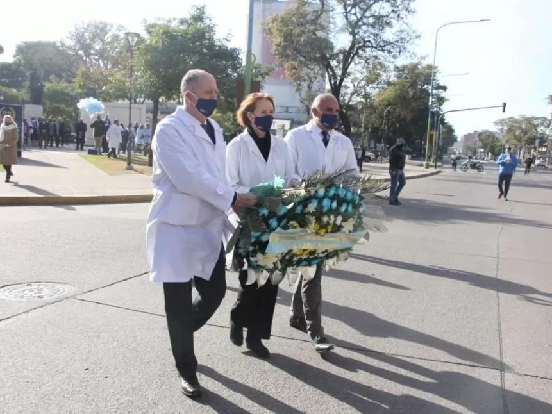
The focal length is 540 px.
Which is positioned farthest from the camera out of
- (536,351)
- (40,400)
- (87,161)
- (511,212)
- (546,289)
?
(87,161)

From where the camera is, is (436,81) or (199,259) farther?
(436,81)

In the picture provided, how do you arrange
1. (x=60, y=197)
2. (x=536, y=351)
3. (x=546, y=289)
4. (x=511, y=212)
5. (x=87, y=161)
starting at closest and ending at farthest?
(x=536, y=351) < (x=546, y=289) < (x=60, y=197) < (x=511, y=212) < (x=87, y=161)

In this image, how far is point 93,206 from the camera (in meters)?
11.2

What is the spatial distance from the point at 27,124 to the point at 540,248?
1013 inches

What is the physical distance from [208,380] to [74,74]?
7804 centimetres

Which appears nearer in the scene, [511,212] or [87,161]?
[511,212]

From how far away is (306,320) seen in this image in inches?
166

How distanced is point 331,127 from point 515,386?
231 cm

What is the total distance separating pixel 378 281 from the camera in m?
6.27

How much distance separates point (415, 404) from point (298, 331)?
53.5 inches

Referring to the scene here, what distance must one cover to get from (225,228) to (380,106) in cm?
5330

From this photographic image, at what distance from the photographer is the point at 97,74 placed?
169ft

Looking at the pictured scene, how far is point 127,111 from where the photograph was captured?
3279cm

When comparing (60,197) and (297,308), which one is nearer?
(297,308)

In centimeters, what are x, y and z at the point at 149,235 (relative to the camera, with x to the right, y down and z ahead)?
(-77, 17, 323)

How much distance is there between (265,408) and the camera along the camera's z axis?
10.3ft

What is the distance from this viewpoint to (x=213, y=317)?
468 centimetres

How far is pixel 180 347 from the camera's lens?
328cm

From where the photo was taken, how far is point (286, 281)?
237 inches

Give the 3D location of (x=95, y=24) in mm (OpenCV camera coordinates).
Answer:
(-23873, -24080, 70642)

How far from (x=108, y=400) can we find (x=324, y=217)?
1.69 meters

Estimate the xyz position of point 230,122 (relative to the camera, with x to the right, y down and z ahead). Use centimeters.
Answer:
(-226, -420, 2657)
